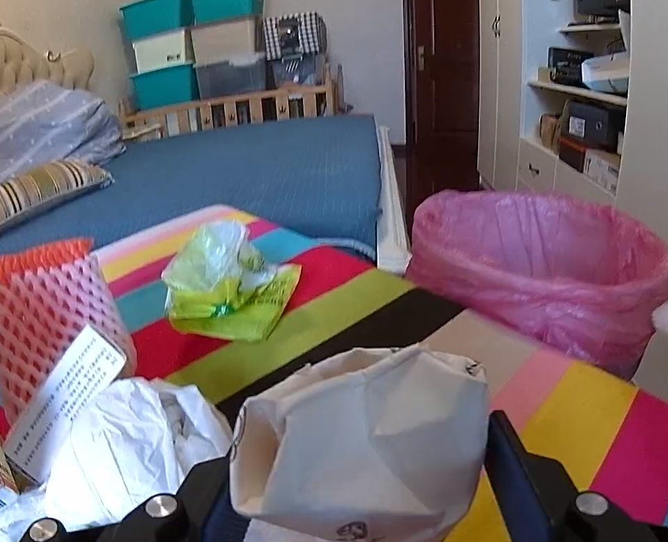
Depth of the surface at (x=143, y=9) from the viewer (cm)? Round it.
Roughly 276 cm.
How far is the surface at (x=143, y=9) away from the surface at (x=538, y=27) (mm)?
Roughly 2894 mm.
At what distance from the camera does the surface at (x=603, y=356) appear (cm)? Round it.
Roughly 24 cm.
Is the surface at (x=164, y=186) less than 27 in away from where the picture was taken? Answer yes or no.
No.
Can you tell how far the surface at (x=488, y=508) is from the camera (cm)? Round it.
Roughly 15 cm.
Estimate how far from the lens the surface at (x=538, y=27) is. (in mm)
Roughly 1659 mm.
